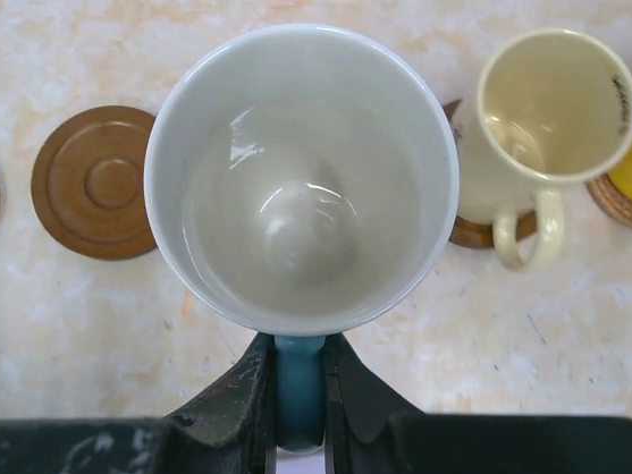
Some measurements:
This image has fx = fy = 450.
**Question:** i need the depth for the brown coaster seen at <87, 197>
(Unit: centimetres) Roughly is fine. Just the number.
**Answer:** 31

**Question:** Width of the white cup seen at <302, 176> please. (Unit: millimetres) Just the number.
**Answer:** 81

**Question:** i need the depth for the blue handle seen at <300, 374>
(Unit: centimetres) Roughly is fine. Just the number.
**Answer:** 12

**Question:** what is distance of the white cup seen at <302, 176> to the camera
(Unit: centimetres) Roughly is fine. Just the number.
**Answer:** 16

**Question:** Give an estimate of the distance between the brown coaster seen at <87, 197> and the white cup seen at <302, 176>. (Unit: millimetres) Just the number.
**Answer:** 213

